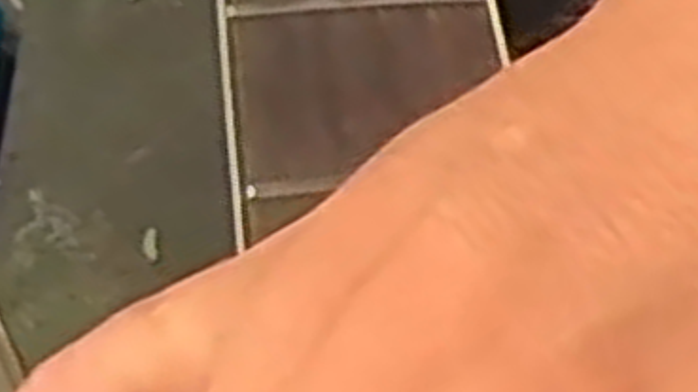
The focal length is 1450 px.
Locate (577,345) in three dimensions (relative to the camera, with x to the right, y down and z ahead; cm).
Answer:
(2.2, 1.5, 14.2)

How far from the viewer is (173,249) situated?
303 millimetres

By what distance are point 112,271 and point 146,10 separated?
78 mm

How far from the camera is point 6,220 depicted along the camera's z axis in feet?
1.002

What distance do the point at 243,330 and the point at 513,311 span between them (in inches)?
1.56

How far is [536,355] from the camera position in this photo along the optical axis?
0.475ft

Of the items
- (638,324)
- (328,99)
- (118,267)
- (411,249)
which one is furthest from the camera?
(118,267)

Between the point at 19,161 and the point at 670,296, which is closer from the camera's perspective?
the point at 670,296

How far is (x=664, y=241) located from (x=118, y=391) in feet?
0.230

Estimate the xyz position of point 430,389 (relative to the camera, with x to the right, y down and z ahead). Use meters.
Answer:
(0.008, 0.020, 0.150)

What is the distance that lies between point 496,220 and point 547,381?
2.6 centimetres

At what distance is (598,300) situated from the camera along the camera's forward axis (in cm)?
14.5

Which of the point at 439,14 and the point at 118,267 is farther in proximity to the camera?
the point at 118,267

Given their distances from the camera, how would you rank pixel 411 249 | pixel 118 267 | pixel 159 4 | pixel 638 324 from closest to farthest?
pixel 638 324
pixel 411 249
pixel 118 267
pixel 159 4

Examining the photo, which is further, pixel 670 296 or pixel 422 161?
pixel 422 161

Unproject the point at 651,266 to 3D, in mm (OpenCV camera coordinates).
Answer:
(30, 7, 146)

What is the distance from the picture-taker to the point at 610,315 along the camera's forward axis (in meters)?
0.143

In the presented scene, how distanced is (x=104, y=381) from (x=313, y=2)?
0.299 feet

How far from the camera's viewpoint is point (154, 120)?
324 mm

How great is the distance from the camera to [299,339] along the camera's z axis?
16.9cm

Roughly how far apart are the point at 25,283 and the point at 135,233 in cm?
2.4

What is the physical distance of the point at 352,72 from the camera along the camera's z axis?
0.782 feet

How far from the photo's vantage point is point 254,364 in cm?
17.2
